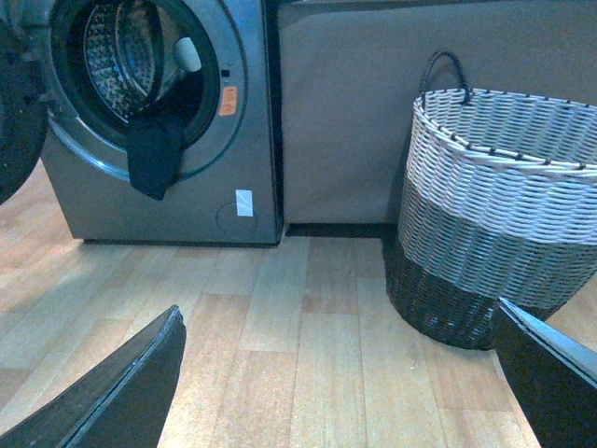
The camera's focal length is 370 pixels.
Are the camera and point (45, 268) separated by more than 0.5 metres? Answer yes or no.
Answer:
yes
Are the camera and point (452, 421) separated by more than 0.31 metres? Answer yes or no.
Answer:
yes
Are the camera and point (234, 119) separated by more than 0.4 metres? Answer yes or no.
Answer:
yes
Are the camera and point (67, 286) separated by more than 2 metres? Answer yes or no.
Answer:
no
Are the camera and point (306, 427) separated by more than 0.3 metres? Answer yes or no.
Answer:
yes
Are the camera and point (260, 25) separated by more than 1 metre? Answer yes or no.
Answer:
no
